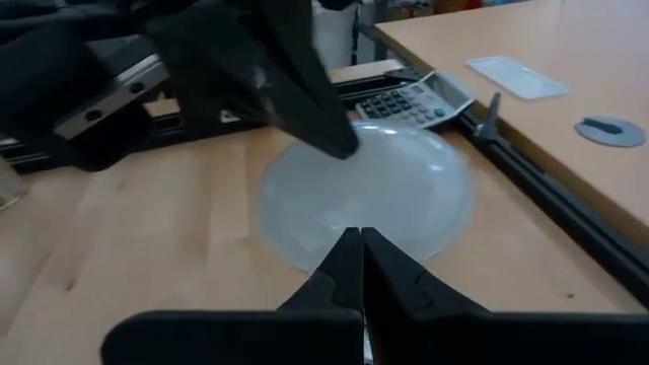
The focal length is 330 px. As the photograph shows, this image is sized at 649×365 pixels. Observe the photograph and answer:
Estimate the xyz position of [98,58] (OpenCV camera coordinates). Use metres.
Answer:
(-0.101, -0.056, 0.145)

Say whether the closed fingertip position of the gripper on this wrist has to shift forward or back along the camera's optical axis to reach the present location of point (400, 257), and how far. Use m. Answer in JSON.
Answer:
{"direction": "back", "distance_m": 0.027}

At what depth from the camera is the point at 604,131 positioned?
1.386 ft

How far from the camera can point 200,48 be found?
15.0 centimetres

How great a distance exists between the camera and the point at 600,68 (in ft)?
1.835

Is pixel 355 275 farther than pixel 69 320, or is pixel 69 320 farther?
pixel 69 320

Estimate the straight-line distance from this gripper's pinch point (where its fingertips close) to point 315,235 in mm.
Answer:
51

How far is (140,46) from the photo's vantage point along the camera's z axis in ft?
0.507

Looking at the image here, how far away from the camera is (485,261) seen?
29.6 cm

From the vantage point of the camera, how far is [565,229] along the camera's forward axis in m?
0.308

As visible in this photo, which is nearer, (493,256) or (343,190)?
(343,190)

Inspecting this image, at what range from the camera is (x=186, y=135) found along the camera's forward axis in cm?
49.7

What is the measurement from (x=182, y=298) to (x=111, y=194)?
0.213m

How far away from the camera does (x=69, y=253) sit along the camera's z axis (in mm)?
348

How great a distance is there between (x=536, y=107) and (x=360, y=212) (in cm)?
45.1

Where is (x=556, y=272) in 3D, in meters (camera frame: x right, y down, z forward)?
(0.195, 0.075, 0.281)

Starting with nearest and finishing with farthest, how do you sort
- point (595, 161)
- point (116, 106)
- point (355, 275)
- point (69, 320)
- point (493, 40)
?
point (355, 275)
point (116, 106)
point (69, 320)
point (595, 161)
point (493, 40)

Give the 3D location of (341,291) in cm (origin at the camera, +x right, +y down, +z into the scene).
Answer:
(0.3, 2.1, 6.5)

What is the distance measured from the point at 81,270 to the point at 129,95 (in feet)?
0.869

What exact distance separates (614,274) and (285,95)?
0.302m

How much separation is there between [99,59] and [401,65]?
1.919 feet

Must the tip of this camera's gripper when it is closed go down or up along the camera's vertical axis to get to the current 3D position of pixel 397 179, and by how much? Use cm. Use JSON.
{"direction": "up", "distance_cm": 2.0}

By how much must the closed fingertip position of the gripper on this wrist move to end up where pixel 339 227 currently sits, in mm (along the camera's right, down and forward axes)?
(-5, 2, 47)

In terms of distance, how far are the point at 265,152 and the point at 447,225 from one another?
343mm

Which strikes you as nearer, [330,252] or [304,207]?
[330,252]

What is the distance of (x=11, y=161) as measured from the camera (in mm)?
468

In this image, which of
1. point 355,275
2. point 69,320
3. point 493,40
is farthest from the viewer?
point 493,40
